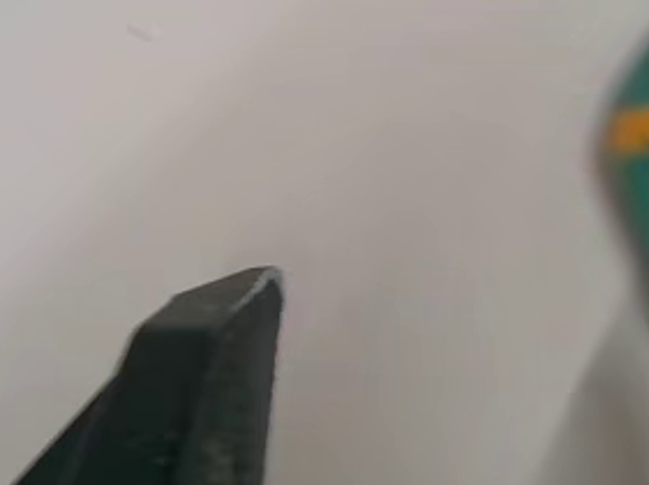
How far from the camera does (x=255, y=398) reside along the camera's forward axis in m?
0.086

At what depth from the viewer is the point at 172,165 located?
0.139 m

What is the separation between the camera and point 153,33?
15.0cm

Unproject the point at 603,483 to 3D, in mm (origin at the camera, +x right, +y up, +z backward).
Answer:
(38, -33, -122)

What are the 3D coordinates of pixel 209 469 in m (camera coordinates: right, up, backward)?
(-0.008, -0.017, -0.070)

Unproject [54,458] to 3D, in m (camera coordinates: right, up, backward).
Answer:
(-0.019, -0.015, -0.068)

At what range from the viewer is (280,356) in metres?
0.123

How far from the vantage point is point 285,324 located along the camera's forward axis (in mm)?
125

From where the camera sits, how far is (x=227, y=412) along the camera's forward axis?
0.075m

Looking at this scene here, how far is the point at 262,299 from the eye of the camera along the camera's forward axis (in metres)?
0.090

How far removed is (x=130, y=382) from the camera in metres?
0.072

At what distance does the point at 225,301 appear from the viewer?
8.4 cm
